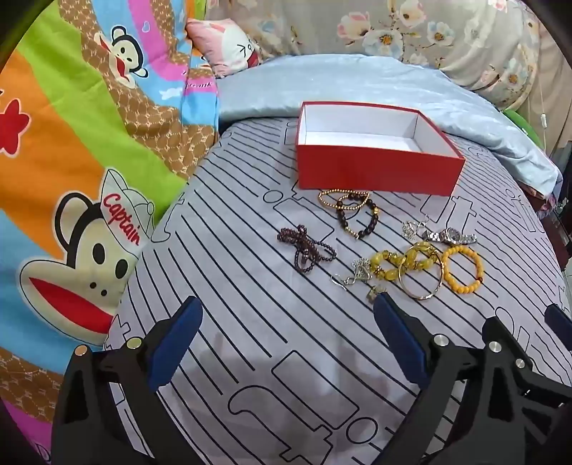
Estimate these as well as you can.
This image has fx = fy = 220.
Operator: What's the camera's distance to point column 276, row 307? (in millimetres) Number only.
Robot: 193
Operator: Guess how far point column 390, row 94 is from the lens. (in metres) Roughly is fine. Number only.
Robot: 0.46
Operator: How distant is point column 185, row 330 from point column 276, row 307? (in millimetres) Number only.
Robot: 112
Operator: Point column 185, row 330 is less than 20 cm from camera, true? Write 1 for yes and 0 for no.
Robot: 1
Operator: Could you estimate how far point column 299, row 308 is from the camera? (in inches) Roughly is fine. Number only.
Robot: 7
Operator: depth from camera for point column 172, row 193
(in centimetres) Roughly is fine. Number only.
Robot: 34
